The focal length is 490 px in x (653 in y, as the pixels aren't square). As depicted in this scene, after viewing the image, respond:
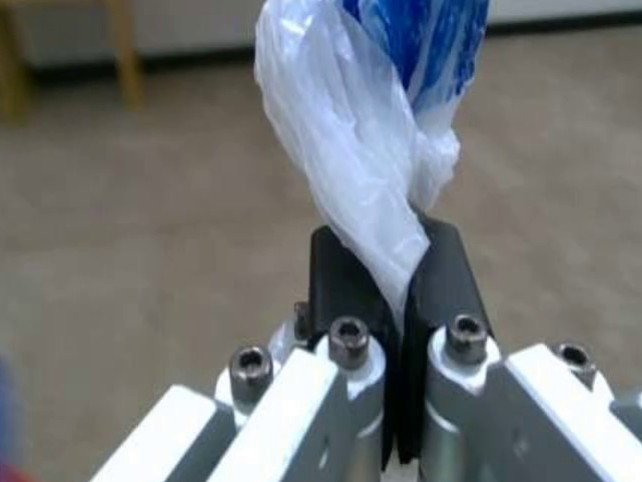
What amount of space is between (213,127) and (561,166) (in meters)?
0.89

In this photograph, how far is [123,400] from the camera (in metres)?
0.73

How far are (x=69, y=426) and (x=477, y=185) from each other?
0.86 m

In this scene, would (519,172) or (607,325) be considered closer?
(607,325)

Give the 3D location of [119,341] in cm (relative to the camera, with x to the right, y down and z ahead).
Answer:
(-32.8, 12.2, 81.0)

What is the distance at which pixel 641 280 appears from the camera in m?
0.87

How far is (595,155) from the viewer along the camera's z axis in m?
1.16

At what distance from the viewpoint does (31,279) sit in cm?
91.9

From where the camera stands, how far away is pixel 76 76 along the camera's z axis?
1564mm

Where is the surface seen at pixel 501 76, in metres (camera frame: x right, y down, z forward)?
(0.567, -0.389, 1.504)

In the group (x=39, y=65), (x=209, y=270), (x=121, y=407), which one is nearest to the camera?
(x=121, y=407)

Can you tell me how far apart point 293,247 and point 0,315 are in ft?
1.71

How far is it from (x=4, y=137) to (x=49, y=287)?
597 mm

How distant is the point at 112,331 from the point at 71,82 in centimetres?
97.6

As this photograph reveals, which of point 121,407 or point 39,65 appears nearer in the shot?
point 121,407

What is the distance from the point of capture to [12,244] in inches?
39.17

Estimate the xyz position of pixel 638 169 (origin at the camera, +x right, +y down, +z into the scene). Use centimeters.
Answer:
(74.3, -12.5, 111.5)

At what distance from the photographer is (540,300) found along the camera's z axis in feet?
2.77

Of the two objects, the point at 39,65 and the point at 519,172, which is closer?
the point at 519,172

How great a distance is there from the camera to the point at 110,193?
43.89 inches

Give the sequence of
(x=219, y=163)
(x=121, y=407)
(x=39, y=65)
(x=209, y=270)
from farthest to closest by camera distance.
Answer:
(x=39, y=65)
(x=219, y=163)
(x=209, y=270)
(x=121, y=407)

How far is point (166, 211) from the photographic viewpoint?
1059 millimetres

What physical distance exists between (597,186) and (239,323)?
81.9cm
